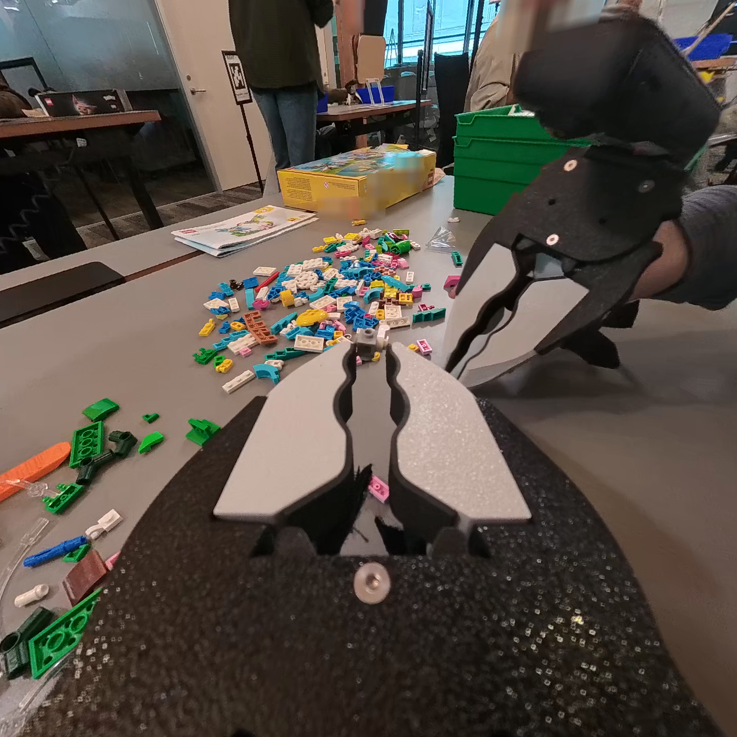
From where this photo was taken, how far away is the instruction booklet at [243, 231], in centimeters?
48.9
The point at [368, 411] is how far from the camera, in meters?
0.217
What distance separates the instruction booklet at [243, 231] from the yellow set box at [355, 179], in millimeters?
194
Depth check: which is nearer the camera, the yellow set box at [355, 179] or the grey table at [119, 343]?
grey table
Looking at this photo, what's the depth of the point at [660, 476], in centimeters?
17.3
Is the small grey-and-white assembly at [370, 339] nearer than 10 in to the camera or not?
Yes
